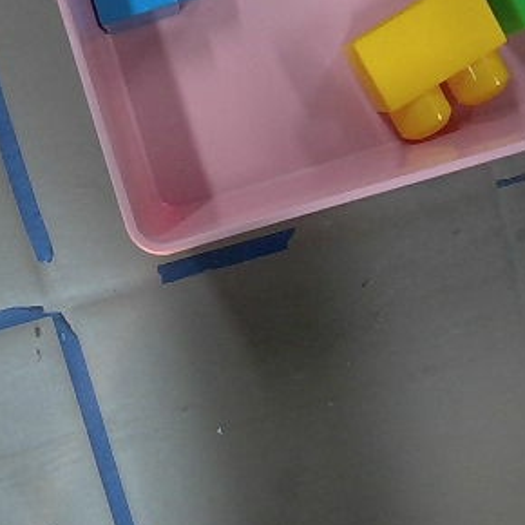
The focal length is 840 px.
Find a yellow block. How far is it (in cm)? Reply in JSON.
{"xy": [448, 35], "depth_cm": 39.4}
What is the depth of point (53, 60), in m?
0.43
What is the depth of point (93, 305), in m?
0.45
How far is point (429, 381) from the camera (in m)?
0.45
